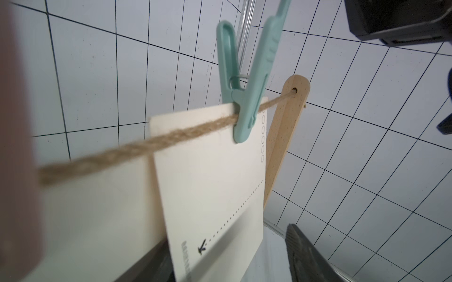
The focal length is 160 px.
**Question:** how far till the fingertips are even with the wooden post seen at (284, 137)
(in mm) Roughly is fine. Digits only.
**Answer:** 113

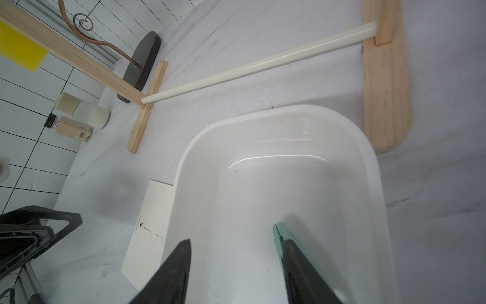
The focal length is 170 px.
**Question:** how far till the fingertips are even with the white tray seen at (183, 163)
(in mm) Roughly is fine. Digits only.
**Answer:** 91

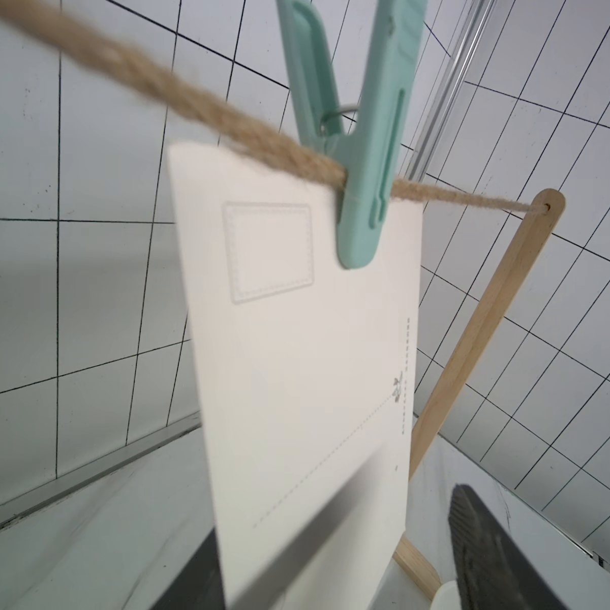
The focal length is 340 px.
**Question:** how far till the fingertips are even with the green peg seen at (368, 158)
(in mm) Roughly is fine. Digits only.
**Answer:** 15

